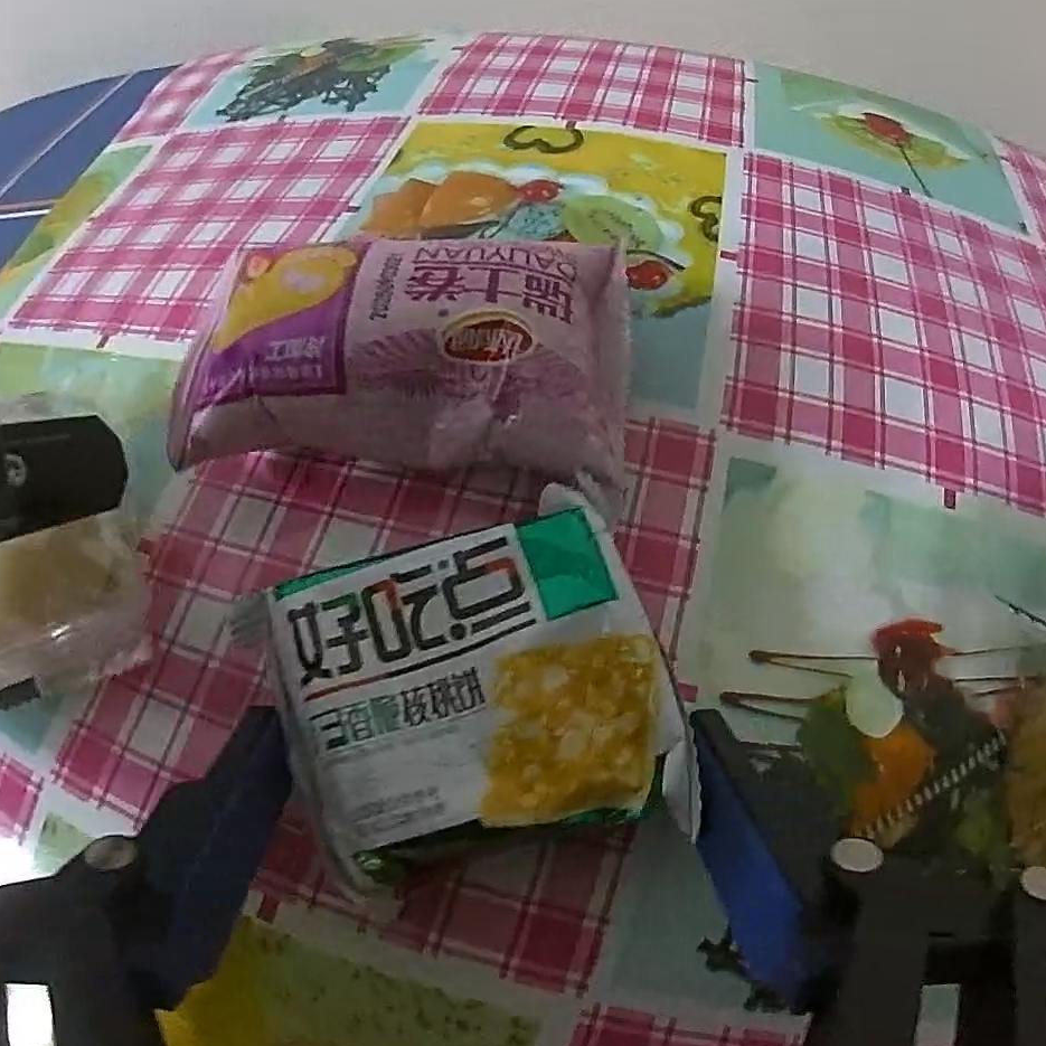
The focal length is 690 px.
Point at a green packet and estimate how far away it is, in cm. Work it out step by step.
Position in the image: (472, 691)
Edges: (295, 776), (659, 647)
Span in the image = sqrt((659 - 295)**2 + (776 - 647)**2) = 386 px
Real span ~ 6.0 cm
Depth = focal length * real span / span in the image = 690 * 6.0 / 386 = 10.7 cm
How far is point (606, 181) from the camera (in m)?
0.195
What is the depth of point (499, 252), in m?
0.137
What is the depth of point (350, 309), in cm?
13.1
